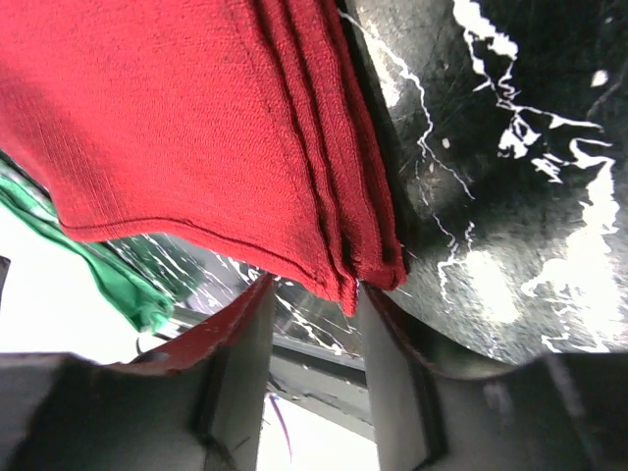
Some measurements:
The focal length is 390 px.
Prompt: Give me the depth of pixel (321,364).
Response: 291 mm from the camera.

Prompt: Depth ordering question: pixel (246,281) in front of pixel (449,152) relative to the camera? (yes/no)
Response: no

Prompt: In terms of depth, which comes first from the camera: pixel (384,307) or pixel (327,72)?
Response: Pixel (327,72) sits closer.

